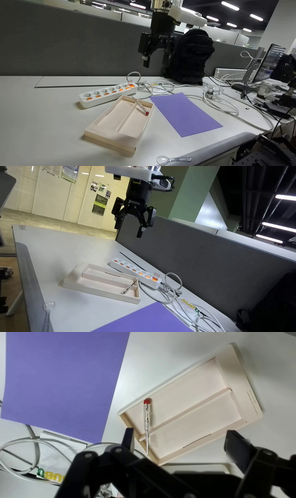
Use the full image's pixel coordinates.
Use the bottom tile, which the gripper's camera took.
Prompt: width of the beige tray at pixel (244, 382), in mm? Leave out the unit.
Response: 187

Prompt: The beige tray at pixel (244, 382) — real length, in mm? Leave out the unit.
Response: 287

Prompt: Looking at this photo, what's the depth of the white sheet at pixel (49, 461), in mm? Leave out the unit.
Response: 491

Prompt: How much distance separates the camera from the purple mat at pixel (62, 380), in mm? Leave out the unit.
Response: 406

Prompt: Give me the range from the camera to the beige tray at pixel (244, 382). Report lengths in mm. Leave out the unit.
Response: 360

